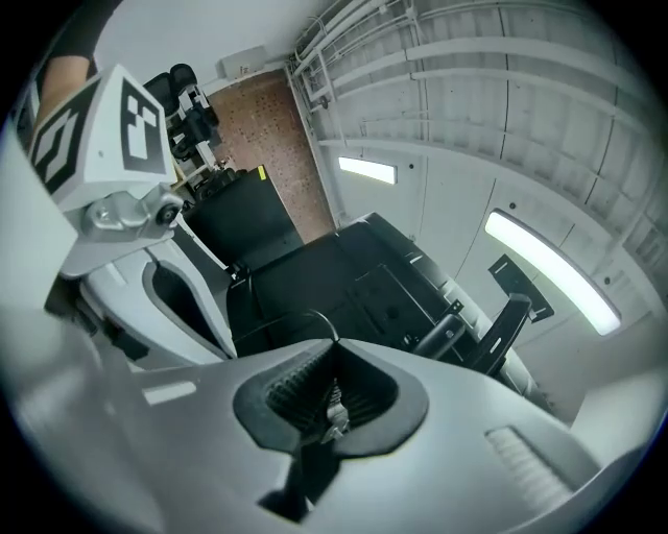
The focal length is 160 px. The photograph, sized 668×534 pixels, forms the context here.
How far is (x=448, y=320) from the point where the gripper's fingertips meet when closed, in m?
0.27

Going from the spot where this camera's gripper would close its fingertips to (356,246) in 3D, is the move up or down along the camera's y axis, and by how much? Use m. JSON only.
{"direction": "up", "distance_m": 0.114}

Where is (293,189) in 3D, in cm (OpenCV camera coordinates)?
(-94.2, -162.3, 315.8)

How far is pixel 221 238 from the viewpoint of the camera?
1.794ft

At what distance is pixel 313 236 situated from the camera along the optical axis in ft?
13.37

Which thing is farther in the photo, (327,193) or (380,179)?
(327,193)

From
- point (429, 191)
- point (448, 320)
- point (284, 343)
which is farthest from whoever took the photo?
point (429, 191)

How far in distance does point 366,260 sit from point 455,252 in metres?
1.73

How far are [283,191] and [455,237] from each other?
125.30 inches

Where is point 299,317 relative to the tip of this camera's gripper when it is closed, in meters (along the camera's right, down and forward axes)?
(-0.099, 0.096, 0.308)

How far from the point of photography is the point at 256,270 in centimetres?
54.3

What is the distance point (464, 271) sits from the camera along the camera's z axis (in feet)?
5.22

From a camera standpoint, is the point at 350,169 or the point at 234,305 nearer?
the point at 234,305

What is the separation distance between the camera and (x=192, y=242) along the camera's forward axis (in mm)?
394

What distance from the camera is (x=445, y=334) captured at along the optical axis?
0.774 feet

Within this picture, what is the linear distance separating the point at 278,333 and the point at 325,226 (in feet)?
12.74

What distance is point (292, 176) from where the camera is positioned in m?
2.99

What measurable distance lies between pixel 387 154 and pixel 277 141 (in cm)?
214.5

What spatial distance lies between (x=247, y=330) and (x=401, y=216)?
7.694 feet

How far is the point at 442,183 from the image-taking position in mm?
1339

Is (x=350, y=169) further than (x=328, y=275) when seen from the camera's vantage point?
Yes

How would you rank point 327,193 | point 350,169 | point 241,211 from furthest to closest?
1. point 327,193
2. point 350,169
3. point 241,211

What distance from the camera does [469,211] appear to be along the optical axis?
122.5 cm

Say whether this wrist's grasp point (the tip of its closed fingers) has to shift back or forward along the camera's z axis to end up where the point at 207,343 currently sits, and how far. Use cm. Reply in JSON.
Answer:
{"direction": "back", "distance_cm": 2.9}

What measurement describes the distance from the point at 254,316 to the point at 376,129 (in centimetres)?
235.2

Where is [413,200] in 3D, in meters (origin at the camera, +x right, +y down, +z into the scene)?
(0.984, -0.812, 1.821)

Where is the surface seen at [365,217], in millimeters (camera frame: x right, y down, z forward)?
(122, -198, 648)
